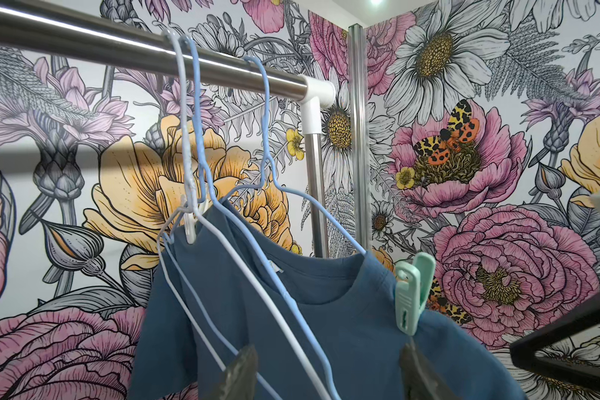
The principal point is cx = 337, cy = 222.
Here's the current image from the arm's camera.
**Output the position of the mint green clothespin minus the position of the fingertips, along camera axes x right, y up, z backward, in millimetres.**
(43, 23, -35)

